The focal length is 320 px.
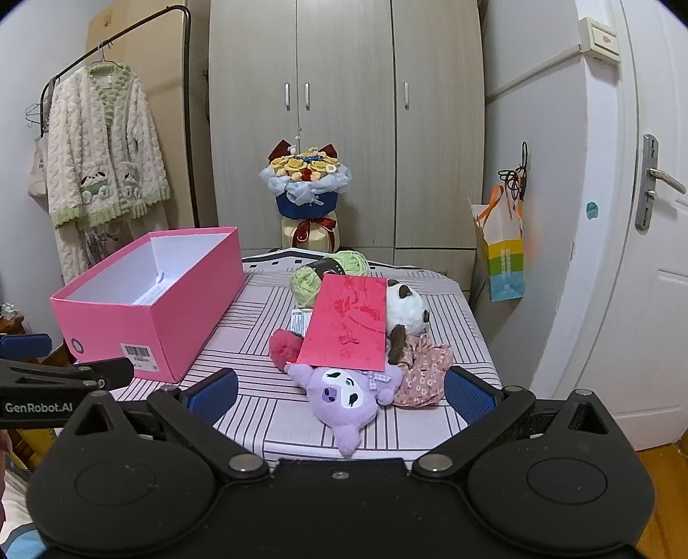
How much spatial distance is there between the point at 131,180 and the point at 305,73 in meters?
0.793

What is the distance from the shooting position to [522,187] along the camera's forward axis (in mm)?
772

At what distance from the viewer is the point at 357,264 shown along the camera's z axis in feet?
1.634

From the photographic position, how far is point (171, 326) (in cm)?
33.3

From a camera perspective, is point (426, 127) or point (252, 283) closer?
point (252, 283)

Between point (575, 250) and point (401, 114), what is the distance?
2.567 feet

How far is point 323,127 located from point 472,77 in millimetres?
610

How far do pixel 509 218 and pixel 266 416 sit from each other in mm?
805

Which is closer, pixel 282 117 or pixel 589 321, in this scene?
pixel 589 321

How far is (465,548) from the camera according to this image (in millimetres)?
35

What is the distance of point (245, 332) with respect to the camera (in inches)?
17.77

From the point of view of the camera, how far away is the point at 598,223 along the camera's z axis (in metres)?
0.508

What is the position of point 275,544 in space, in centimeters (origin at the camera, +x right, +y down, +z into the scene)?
(-1.0, 3.7, 3.7)

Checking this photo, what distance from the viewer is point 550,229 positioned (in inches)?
25.56

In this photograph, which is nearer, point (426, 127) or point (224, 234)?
point (224, 234)

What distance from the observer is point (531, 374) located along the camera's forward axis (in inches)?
28.42

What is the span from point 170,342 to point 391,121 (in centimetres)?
105.0

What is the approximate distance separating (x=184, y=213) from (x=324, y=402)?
1.326m

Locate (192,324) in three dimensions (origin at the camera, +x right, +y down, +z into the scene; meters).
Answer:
(-0.192, 0.035, 0.386)

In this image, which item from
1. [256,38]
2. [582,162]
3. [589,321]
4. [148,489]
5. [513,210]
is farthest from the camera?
[256,38]

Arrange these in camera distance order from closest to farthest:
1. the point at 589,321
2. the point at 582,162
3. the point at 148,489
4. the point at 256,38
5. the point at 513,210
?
the point at 148,489 → the point at 582,162 → the point at 589,321 → the point at 513,210 → the point at 256,38

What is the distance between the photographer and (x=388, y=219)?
1.197 m

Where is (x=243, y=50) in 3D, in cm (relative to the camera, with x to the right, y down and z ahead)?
(-36.5, -93.4, 90.1)
